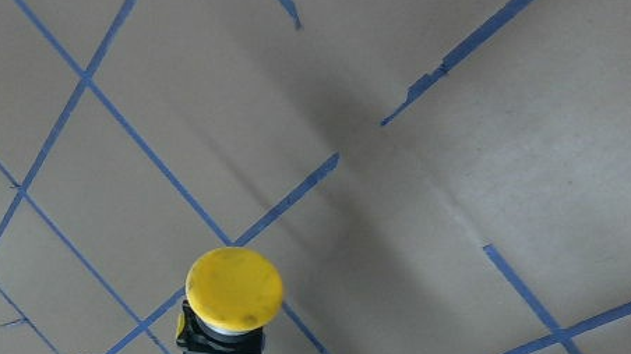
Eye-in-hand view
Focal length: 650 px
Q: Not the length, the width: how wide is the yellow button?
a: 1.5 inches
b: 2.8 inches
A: b
